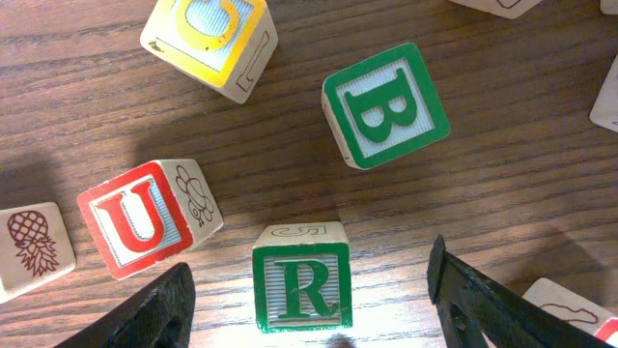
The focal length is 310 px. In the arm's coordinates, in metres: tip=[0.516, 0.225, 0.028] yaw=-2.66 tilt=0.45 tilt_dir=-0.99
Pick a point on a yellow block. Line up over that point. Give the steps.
Yellow block: at (210, 39)
Spot straight below the gripper: (305, 287)
Gap right in the picture ≈ -0.029 m
Gap up in the picture ≈ 0.074 m
Picture right, in the arm's axes = (cos(yaw), sin(yaw)) = (cos(-2.66), sin(-2.66)) = (-0.886, -0.463)
Picture up, in the arm's axes = (-sin(yaw), cos(yaw)) = (0.463, -0.886)
Move = gap right · picture right + gap up · picture up = -0.029 · (-0.886, -0.463) + 0.074 · (0.463, -0.886) = (0.060, -0.052) m
New position = tip + move = (0.516, 0.225) + (0.060, -0.052) = (0.576, 0.173) m
Length of the move = √(0.060² + (-0.052)²) = 0.079 m
Lined up already (within 0.02 m)? 0.079 ≥ 0.02, so no
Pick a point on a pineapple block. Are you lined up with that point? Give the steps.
Pineapple block: at (35, 248)
Spot straight below the gripper: (305, 287)
Gap right in the picture ≈ -0.100 m
Gap up in the picture ≈ 0.007 m
Picture right, in the arm's axes = (cos(yaw), sin(yaw)) = (cos(-2.66), sin(-2.66)) = (-0.886, -0.463)
Picture up, in the arm's axes = (-sin(yaw), cos(yaw)) = (0.463, -0.886)
Move = gap right · picture right + gap up · picture up = -0.100 · (-0.886, -0.463) + 0.007 · (0.463, -0.886) = (0.092, 0.040) m
New position = tip + move = (0.516, 0.225) + (0.092, 0.040) = (0.608, 0.265) m
Length of the move = √(0.092² + 0.040²) = 0.100 m
Lined up (within 0.02 m)? 0.100 ≥ 0.02, so no
